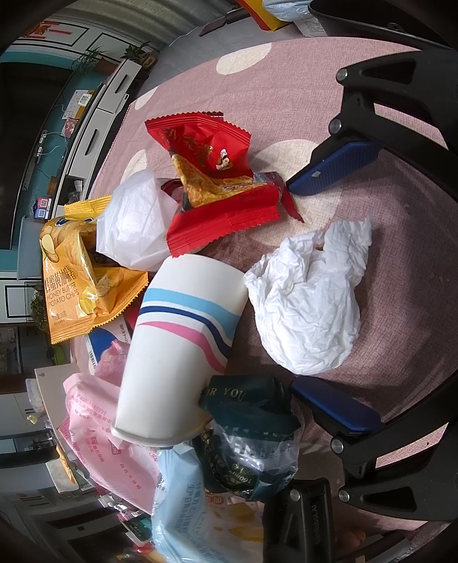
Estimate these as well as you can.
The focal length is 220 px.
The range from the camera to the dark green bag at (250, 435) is 3in.
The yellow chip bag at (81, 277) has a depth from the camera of 5in.
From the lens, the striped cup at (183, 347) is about 4in away.
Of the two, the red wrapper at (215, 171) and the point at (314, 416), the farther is the red wrapper at (215, 171).
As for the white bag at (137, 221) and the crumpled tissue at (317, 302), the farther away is the white bag.
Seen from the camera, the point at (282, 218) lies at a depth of 5in.
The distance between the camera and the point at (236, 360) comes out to 5in.
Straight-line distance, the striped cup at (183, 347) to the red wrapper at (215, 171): 4in.
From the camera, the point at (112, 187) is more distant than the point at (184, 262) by 7in.
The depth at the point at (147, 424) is 3in.
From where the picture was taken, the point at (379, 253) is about 3in away.
